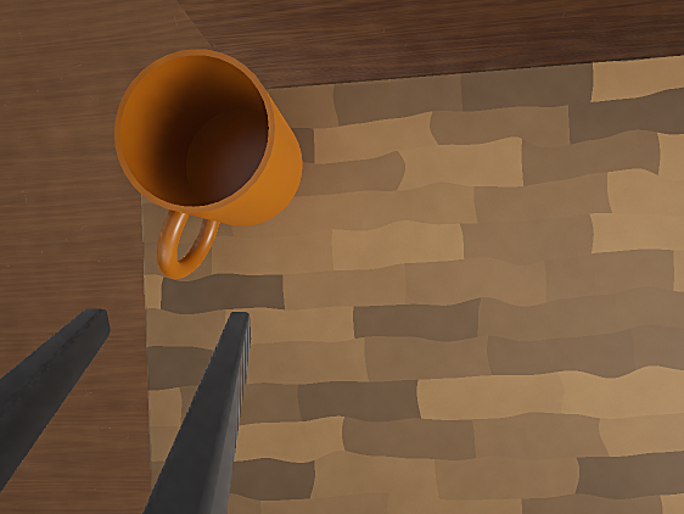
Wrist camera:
| point (373, 331)/point (89, 154) closer to camera | point (373, 331) |
| the mug located at (205, 149) camera range | 315 millimetres |
| point (104, 261) vs point (244, 163) closest | point (244, 163) |
| true distance the mug located at (205, 149) to point (536, 499) | 301 millimetres |
| 3D distance between point (104, 261) and point (373, 331) | 856 millimetres |
